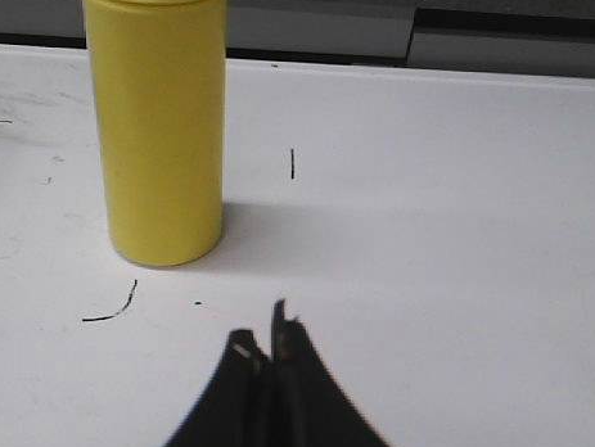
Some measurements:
From where the camera sits, does pixel (208, 271) lie nearer than the seasoning @ (159, 102)? Reply YES or NO. -> NO
I need the actual distance from pixel (61, 430) to the seasoning @ (159, 102), not the on-screen one. In centimetres, please. -> approximately 14.2 cm
Is the camera closer to pixel (121, 81) than to pixel (487, 136)? Reply YES or NO. -> YES
